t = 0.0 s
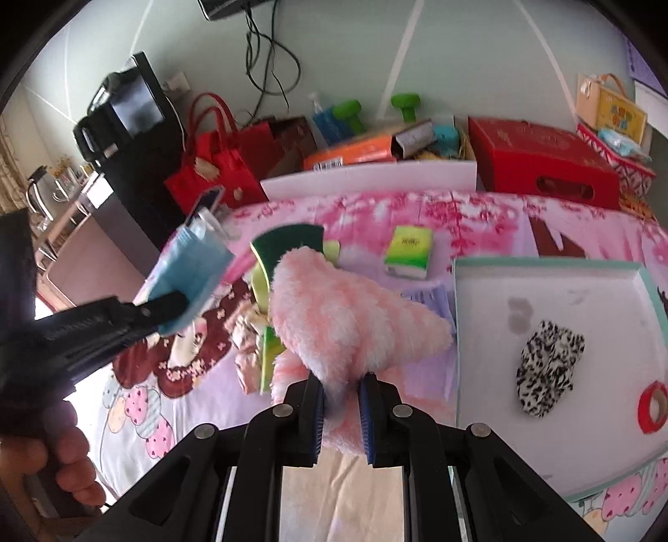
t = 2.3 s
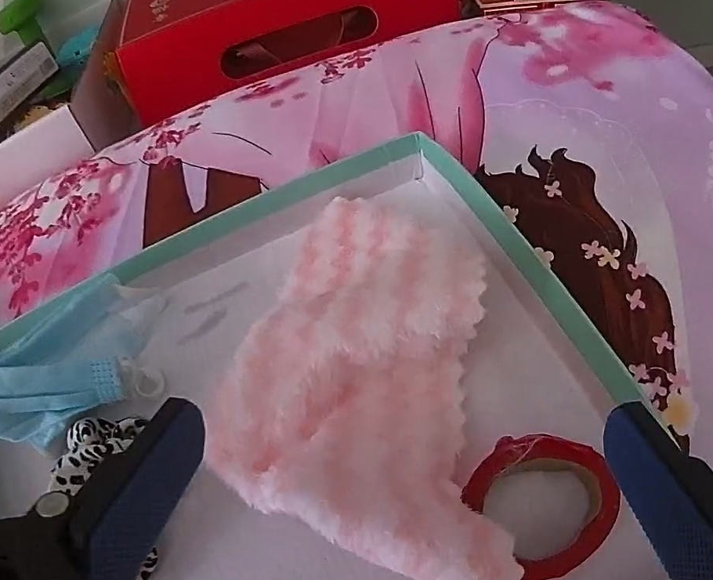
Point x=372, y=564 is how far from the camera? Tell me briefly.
Looks like 15.6 cm.
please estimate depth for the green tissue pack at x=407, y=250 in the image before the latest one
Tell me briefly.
26.9 cm.
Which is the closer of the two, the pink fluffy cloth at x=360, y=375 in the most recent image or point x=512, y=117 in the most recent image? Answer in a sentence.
I'd say the pink fluffy cloth at x=360, y=375 in the most recent image.
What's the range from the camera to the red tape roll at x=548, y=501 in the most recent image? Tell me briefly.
15.5 cm.
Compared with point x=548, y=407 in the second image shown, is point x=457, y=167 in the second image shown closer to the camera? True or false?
False
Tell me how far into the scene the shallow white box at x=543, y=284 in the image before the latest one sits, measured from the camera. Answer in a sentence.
The shallow white box at x=543, y=284 in the image before the latest one sits about 21.1 cm away.
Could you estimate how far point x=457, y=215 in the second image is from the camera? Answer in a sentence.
It's roughly 22.6 cm from the lens.
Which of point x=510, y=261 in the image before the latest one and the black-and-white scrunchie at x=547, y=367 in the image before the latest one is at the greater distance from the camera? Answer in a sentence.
My answer is point x=510, y=261 in the image before the latest one.
